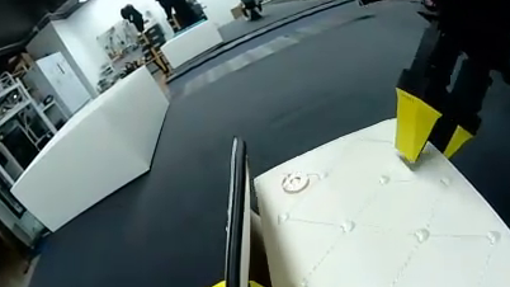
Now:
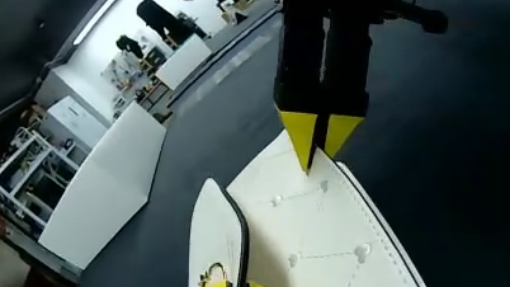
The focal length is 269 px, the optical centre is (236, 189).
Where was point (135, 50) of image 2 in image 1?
[137, 22]
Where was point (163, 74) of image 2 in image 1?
[167, 50]
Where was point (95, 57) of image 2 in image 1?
[95, 20]
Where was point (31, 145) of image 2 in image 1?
[11, 92]
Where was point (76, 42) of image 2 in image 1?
[82, 0]
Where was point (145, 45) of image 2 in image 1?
[148, 19]
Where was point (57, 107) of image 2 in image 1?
[46, 60]
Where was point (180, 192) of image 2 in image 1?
[193, 167]
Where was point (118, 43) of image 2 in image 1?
[122, 12]
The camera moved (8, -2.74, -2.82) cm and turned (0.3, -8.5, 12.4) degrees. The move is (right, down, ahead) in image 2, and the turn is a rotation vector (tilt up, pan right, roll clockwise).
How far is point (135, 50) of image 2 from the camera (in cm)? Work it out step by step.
In image 1: (137, 22)
Lens distortion: too large to triangulate
Estimated depth ≈ 456.6 cm
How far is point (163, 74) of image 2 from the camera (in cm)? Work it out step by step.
In image 1: (167, 50)
Lens distortion: too large to triangulate
Estimated depth ≈ 146.2 cm
